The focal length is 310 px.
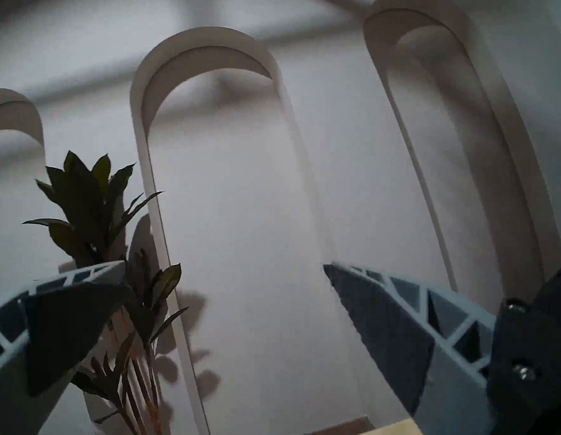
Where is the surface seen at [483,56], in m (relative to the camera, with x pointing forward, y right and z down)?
(1.706, 1.259, -0.935)

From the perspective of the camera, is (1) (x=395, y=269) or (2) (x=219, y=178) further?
(2) (x=219, y=178)

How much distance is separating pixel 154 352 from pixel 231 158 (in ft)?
3.34

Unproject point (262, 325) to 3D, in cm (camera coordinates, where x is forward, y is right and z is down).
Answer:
(157.2, -8.5, 54.7)

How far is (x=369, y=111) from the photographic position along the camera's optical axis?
1523mm

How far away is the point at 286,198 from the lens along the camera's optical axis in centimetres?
163.2

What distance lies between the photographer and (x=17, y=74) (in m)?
1.32

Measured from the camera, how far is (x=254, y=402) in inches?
60.60

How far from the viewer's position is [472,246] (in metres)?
1.72

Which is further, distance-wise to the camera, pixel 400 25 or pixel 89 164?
pixel 400 25

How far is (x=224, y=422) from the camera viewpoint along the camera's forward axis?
4.965 feet

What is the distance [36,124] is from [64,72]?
0.38 meters

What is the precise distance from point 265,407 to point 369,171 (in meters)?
1.28

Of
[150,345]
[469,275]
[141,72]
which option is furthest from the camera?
[469,275]

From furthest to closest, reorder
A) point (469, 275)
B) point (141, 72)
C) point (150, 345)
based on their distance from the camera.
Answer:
point (469, 275)
point (141, 72)
point (150, 345)

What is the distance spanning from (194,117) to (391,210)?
1135mm

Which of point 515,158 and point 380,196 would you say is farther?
point 515,158

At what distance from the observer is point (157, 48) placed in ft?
4.77

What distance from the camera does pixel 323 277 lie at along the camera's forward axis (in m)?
1.62

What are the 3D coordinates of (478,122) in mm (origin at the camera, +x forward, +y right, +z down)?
(1794, 1207, -545)

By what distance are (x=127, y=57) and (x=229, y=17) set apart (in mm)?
601

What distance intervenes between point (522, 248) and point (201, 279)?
1.83 m

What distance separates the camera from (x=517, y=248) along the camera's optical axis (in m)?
1.75
